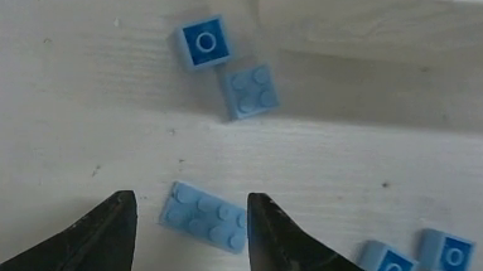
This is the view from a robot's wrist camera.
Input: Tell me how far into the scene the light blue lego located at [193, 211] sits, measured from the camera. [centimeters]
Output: About 17.3 cm from the camera.
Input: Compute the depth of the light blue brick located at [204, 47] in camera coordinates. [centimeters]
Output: About 16.8 cm.
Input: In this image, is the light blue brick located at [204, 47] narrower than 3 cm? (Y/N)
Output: Y
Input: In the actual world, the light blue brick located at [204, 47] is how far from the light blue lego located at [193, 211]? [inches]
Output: About 2.2 in apart.
